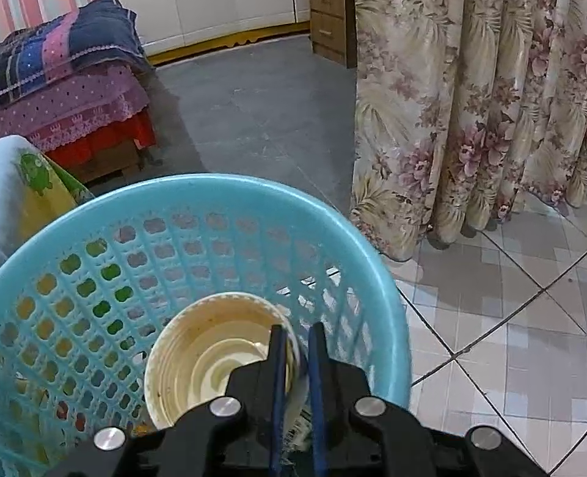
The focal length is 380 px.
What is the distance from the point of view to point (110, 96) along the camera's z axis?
926 millimetres

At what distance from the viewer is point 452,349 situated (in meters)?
0.664

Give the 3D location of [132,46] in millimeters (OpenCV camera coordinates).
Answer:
(-473, -563, 933)

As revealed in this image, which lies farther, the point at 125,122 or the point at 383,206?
the point at 125,122

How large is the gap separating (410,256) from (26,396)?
2.391 feet

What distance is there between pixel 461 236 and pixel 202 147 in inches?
36.27

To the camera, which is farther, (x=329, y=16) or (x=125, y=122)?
(x=329, y=16)

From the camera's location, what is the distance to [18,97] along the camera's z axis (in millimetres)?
810

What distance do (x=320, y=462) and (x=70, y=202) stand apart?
22.13 inches

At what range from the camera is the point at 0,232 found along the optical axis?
0.275 metres

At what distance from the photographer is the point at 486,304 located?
2.378 feet

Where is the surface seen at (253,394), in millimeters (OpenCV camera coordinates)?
(-10, 38, 85)

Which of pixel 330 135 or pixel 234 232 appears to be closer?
pixel 234 232

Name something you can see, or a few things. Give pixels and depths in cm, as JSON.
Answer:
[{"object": "bed", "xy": [6, 92], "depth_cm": 78.6}, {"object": "floral curtain", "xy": [495, 36], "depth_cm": 48.2}, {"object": "used cream paper cup", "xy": [207, 360], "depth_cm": 12.8}]

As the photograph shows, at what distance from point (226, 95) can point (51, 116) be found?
0.906 m

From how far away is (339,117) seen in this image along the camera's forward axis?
1.385 metres

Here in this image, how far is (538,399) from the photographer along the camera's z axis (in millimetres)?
558

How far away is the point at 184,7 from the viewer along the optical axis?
1997 millimetres
